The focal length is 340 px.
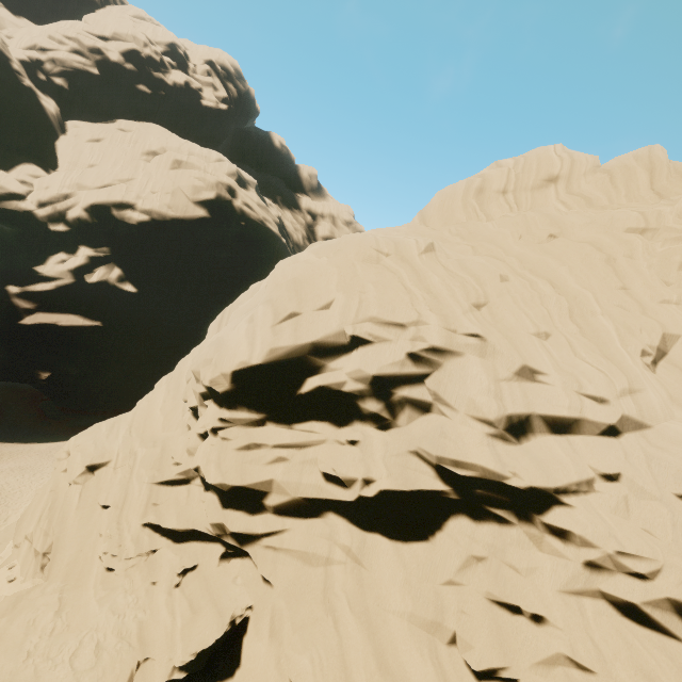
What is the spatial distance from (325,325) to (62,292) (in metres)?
45.6

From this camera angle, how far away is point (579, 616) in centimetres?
948

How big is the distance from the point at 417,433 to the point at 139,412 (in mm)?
20820

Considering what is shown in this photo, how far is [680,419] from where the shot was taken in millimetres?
11242

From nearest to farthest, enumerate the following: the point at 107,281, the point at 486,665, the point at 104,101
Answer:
the point at 486,665 < the point at 107,281 < the point at 104,101

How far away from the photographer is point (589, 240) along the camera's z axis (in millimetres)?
16859

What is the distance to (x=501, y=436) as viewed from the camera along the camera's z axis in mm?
10672

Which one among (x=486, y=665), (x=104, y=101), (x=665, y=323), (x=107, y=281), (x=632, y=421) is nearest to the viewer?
(x=486, y=665)

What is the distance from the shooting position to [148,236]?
44.6m

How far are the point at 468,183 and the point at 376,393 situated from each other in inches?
688

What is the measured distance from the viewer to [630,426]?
35.4 feet

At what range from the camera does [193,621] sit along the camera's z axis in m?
11.9

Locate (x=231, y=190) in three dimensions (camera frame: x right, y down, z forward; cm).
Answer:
(-1661, -2292, 5184)

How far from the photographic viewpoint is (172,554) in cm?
1452

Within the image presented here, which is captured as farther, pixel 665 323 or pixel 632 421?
pixel 665 323

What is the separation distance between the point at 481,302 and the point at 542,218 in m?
9.60

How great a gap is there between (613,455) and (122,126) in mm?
66596

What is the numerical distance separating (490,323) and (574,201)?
1477cm

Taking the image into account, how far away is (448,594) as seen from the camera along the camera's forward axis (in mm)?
10633

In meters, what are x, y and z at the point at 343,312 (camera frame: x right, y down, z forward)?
(0.10, -1.04, 12.51)

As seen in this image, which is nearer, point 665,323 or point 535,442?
point 535,442

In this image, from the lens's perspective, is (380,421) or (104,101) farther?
(104,101)

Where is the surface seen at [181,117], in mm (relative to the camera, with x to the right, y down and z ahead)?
(-27958, -39179, 59844)
